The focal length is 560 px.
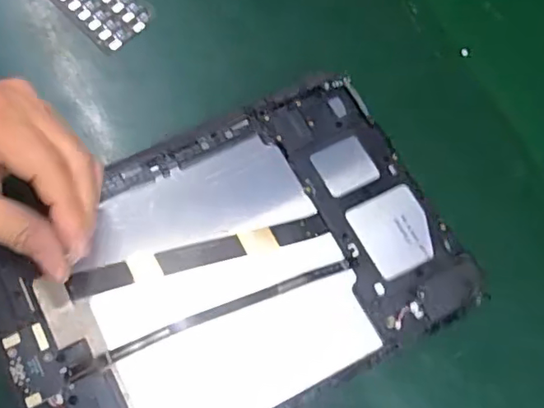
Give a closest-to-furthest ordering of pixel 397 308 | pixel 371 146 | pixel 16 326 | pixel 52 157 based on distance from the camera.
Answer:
1. pixel 52 157
2. pixel 16 326
3. pixel 397 308
4. pixel 371 146

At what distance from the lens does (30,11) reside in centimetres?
34.6

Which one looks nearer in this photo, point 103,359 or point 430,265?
point 103,359

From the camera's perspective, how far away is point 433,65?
0.401 m

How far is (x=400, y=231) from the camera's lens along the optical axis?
331 millimetres

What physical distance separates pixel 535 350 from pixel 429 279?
90mm

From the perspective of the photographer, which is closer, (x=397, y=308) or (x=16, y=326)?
(x=16, y=326)

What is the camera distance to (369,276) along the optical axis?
1.039 ft

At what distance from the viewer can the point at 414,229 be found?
1.091 ft

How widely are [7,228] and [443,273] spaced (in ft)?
0.735

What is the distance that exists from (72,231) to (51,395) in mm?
89

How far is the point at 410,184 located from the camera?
1.121 feet

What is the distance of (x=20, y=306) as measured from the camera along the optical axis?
0.273m

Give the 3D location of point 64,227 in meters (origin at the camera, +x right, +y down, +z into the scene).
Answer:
(-0.090, 0.010, 0.234)

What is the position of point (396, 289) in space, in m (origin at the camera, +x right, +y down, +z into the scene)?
(0.063, 0.046, 0.318)

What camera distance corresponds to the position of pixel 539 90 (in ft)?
1.320

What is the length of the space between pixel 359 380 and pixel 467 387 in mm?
73

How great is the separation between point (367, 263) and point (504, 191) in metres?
0.110

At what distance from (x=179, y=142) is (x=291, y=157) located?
0.212 feet

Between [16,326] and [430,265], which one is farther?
[430,265]

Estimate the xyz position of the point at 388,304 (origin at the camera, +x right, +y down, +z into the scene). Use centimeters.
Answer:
(5.8, 5.3, 31.3)

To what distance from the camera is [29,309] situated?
272mm

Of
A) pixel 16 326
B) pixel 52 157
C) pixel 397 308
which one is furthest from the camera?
pixel 397 308
